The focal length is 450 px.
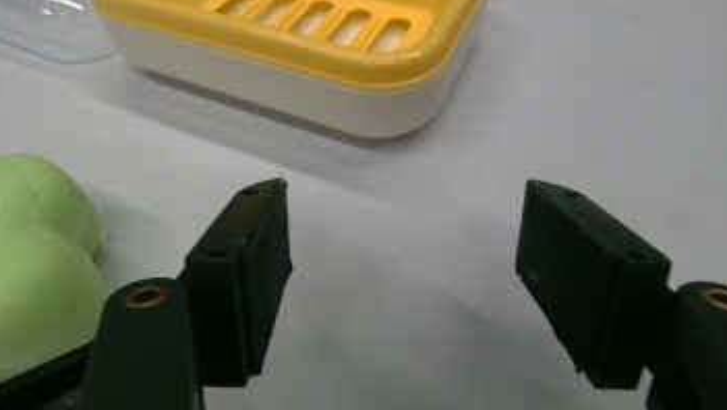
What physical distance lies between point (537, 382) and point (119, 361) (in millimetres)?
93

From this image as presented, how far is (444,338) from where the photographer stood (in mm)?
115

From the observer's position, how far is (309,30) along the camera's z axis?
184 millimetres

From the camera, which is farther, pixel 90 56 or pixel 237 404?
pixel 90 56

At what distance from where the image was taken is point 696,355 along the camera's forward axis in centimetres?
5.8

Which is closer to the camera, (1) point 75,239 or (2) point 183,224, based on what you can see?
(1) point 75,239

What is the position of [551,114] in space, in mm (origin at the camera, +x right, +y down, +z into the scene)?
(69, -33, 163)

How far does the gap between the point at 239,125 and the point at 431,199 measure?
74mm

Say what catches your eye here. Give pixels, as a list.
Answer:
- dish (301,27)

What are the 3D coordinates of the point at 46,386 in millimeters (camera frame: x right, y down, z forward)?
(-45, 25, 63)

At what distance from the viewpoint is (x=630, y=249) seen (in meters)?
0.072

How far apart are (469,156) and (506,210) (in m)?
0.024

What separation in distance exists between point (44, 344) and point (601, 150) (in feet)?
0.548

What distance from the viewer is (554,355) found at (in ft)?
0.370

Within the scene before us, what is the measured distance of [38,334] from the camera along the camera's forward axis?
0.092 m

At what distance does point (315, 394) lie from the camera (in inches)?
4.23

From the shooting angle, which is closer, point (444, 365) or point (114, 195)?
point (444, 365)

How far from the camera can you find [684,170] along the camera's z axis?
0.148 meters
